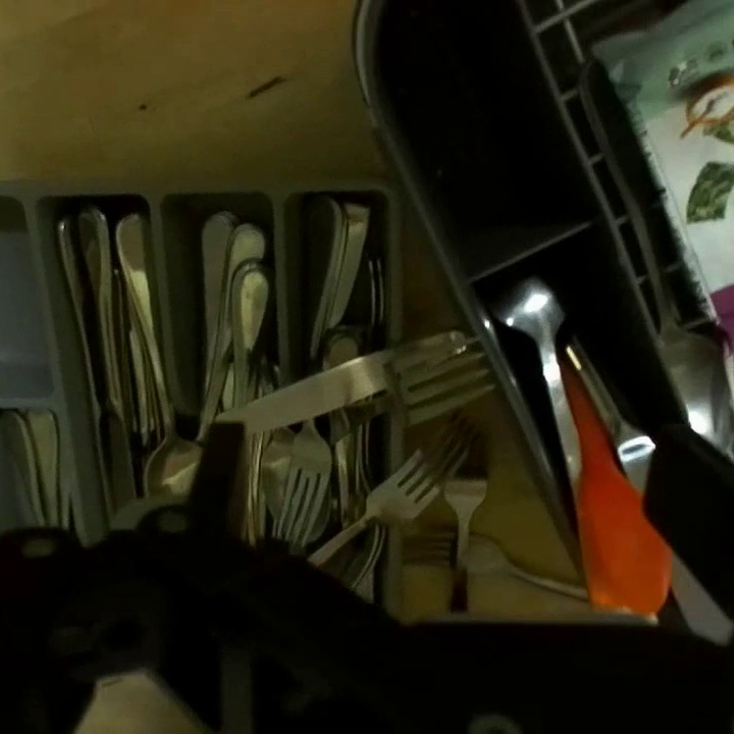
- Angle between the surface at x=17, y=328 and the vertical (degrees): 88°
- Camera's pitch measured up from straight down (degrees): 21°
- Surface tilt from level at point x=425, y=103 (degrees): 20°
